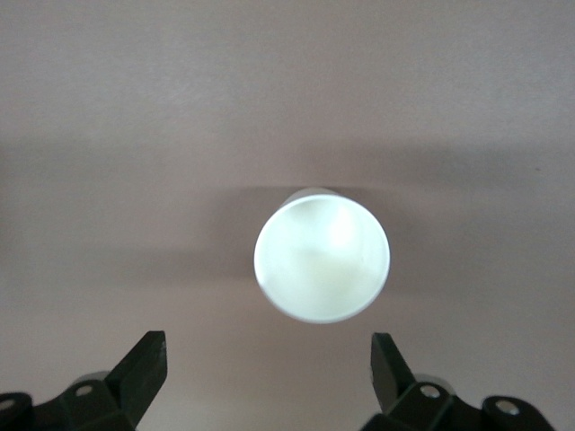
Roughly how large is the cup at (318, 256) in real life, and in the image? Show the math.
Physical size: about 7.4 cm
Edges: (263, 229), (381, 288)
Apparent size = sqrt((381 - 263)^2 + (288 - 229)^2) = 132 px
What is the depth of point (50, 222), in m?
0.284
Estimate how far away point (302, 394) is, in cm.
32.5
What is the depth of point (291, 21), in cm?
24.1
